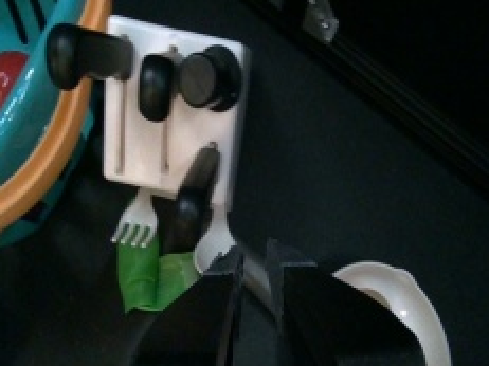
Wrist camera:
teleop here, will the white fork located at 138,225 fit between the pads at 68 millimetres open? Yes.
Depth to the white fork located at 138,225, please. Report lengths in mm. Somewhere near 267 millimetres.
